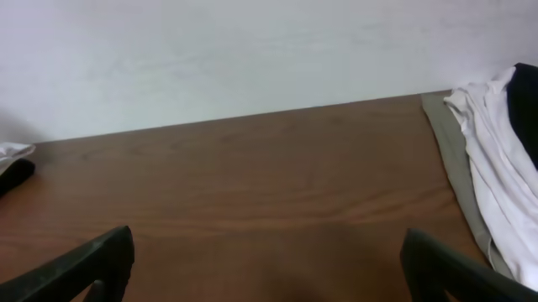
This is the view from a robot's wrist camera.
Question: Is the white cloth @ (503, 171) less than 10 centimeters from the gripper's fingertips? Yes or no?
Answer: No

